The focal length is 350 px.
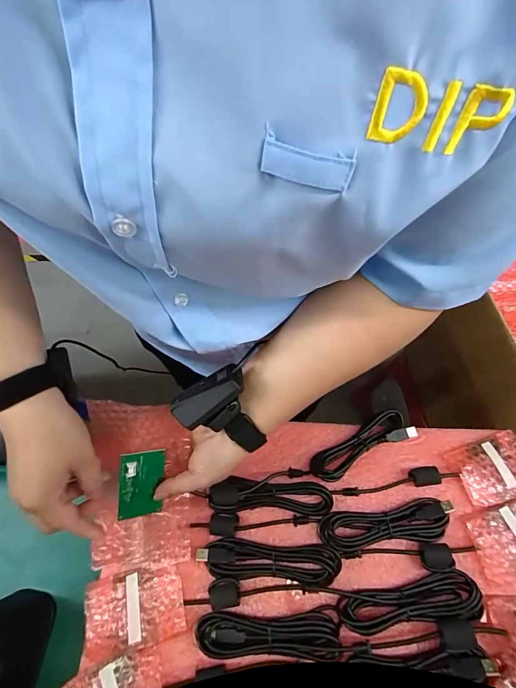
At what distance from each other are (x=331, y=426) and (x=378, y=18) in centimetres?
43.2

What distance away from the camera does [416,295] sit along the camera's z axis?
0.263 meters

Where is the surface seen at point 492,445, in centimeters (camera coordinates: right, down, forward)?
(30.0, 13.0, 44.6)

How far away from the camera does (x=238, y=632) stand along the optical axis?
36.5cm

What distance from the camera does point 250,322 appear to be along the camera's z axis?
0.306 metres

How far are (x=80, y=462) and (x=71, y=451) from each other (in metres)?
0.013

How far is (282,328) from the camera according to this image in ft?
1.087

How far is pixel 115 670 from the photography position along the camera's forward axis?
346 mm

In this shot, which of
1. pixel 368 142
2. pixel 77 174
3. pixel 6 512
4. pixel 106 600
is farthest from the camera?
pixel 6 512

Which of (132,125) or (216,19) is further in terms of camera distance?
(132,125)

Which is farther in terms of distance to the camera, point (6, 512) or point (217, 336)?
point (6, 512)

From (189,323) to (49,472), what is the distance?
16.9cm

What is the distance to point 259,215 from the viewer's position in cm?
15.4

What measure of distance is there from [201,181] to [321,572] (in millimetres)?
411

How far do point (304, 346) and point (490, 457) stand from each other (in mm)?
316

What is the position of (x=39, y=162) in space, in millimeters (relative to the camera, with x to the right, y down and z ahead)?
(-93, -77, 148)

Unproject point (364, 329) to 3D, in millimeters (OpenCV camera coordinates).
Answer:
(89, -12, 290)

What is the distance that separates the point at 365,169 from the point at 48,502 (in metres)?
0.332

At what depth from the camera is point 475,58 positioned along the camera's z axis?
0.373ft

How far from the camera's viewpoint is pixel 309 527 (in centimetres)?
41.4

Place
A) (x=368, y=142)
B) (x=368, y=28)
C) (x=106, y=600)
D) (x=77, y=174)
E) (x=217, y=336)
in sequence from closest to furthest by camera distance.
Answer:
1. (x=368, y=28)
2. (x=368, y=142)
3. (x=77, y=174)
4. (x=217, y=336)
5. (x=106, y=600)

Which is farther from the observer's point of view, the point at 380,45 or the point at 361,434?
the point at 361,434

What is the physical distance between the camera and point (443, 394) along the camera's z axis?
2.188 ft
